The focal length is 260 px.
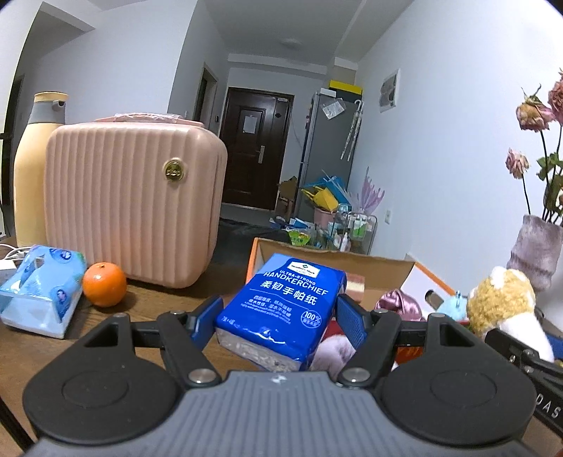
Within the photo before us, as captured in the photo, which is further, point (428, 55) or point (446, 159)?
point (428, 55)

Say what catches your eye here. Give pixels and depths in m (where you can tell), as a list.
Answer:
- light blue tissue packet (39, 288)
- bench (148, 299): 0.330 m
- yellow bottle (32, 169)
- pink ribbed case (134, 200): 0.311 m
- orange cardboard box (352, 271)

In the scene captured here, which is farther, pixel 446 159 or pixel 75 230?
pixel 446 159

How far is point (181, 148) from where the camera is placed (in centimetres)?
29.7

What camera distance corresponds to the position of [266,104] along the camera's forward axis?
4.21 metres

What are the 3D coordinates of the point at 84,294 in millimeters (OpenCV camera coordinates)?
(-255, 77, 266)

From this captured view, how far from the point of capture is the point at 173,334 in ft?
0.27

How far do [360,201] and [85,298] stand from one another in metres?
2.35

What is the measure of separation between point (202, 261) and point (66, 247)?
0.24 m

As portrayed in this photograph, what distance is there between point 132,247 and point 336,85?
3.09m

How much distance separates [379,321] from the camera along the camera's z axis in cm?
9.4

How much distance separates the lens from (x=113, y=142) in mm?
286

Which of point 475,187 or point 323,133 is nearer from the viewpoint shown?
point 475,187

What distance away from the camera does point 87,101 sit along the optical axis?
6.723ft

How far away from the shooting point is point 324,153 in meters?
2.79

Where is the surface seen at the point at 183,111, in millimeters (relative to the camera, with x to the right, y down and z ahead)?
(-1090, -1392, 2583)

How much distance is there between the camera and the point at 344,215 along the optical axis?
201.8 cm

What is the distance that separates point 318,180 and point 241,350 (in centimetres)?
283.4
